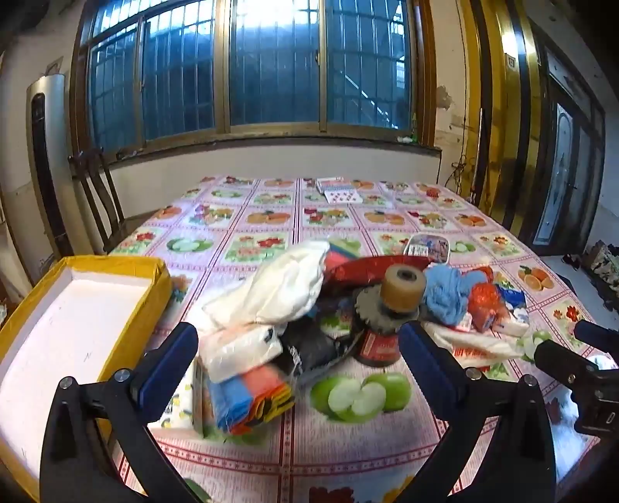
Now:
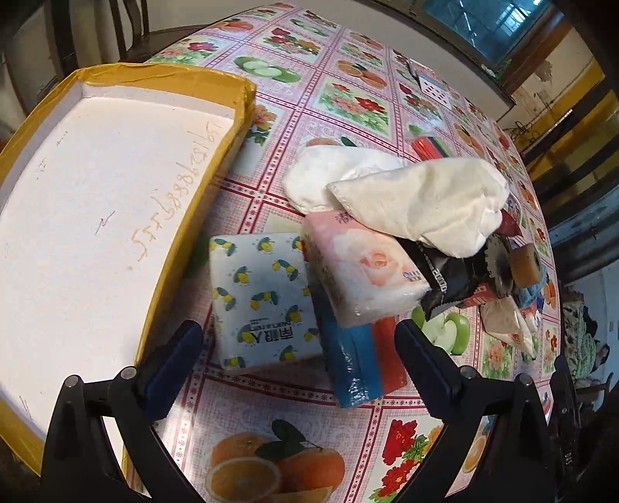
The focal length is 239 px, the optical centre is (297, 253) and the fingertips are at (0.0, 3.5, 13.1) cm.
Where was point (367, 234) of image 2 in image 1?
[227, 330]
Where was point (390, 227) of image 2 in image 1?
[237, 319]
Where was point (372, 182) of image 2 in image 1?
[225, 296]
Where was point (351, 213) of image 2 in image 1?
[219, 323]
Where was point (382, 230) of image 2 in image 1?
[234, 324]
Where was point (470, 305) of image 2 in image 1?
[391, 359]
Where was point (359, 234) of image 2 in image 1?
[222, 333]
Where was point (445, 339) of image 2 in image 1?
[366, 401]
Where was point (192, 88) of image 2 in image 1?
[134, 271]
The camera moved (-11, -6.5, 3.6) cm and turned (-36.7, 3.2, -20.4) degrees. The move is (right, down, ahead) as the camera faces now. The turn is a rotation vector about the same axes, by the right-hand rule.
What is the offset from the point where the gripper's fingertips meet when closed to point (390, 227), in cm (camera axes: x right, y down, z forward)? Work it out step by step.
In image 1: (237, 319)
Lens distortion: small
With the camera's turn undone = (237, 319) rotated by (36.7, -3.2, 20.4) degrees = (226, 132)
Parallax in x = 226 − 390 = -164 px
Pixels from centre = 226 − 297 = -71 px
Depth = (focal length × move right − pixels from centre × move ahead) ÷ parallax = (239 × (-11) − (-71) × 3.6) ÷ (-164) = (-2629 − (-255.6)) ÷ (-164) = -2373.4 ÷ (-164) = 14.5 cm
Right of the camera ≈ 6.0 cm
Down from the camera ≈ -1.7 cm
From the fingertips = (right, down, depth) − fingertips = (6.0, -1.7, 14.5) − (0.0, 3.5, 13.1) = (6.0, -5.2, 1.4) cm
Would closing now pinch that exact spot? no
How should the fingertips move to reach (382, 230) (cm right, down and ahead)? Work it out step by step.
In image 1: (234, 324)
Lens distortion: small
With the camera's turn undone = (234, 324) rotated by (36.7, -3.2, 20.4) degrees = (222, 136)
Parallax in x = 222 − 382 = -160 px
Pixels from centre = 222 − 297 = -75 px
Depth = (focal length × move right − pixels from centre × move ahead) ÷ parallax = (239 × (-11) − (-75) × 3.6) ÷ (-160) = (-2629 − (-270)) ÷ (-160) = -2359 ÷ (-160) = 14.7 cm
Right of the camera ≈ 5.5 cm
Down from the camera ≈ -1.5 cm
From the fingertips = (right, down, depth) − fingertips = (5.5, -1.5, 14.7) − (0.0, 3.5, 13.1) = (5.5, -5.0, 1.6) cm
Would closing now pinch that exact spot? no
